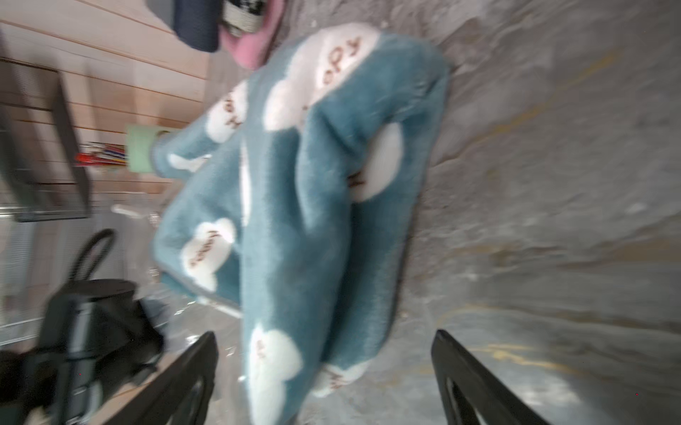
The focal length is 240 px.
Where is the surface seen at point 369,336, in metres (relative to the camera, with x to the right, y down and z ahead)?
(0.026, 0.072, 0.145)

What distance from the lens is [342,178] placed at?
110 mm

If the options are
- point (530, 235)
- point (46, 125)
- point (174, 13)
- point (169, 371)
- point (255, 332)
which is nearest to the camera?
point (169, 371)

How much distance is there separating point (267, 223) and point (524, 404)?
10.2cm

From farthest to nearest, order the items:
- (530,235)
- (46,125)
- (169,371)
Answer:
1. (46,125)
2. (530,235)
3. (169,371)

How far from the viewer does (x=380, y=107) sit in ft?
0.346

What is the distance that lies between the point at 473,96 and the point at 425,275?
0.290ft

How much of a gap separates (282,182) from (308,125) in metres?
0.027

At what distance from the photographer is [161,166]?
27.9 cm

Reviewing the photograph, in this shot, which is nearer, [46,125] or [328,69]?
[328,69]

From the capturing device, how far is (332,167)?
0.107 m

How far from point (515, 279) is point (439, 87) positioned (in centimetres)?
8.9

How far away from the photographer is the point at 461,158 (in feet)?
0.379

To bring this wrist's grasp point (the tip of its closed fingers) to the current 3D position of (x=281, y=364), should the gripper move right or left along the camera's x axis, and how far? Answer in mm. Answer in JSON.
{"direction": "left", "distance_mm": 23}

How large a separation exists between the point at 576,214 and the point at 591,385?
0.186 feet

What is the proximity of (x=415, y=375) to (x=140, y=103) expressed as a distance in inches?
29.98

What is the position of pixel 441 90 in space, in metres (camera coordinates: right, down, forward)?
(0.056, -0.055, 0.117)

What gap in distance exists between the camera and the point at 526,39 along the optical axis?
0.093 meters

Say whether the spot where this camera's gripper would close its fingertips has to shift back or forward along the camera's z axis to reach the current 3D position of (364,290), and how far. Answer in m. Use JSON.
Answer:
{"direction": "forward", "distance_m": 0.046}

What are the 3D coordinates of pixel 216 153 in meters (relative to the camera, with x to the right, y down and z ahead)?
(-0.090, -0.043, 0.194)

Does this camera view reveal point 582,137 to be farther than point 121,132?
No

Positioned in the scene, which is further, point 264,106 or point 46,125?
point 46,125

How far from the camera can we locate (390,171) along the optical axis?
127 mm

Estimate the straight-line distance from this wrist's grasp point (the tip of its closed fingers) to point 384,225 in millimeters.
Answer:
66

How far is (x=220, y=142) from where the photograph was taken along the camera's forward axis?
210 millimetres

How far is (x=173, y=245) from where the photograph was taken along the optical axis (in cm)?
20.8

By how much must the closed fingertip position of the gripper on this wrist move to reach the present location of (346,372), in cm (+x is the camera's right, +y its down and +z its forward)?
(1.1, 4.3, 5.1)
